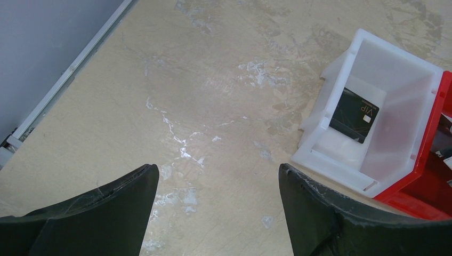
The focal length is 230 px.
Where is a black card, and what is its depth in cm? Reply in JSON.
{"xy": [355, 112], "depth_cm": 34.3}
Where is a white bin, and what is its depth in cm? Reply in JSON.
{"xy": [391, 77], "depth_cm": 32.2}
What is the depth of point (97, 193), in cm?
9.2
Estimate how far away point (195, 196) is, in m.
0.312
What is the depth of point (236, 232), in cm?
30.8
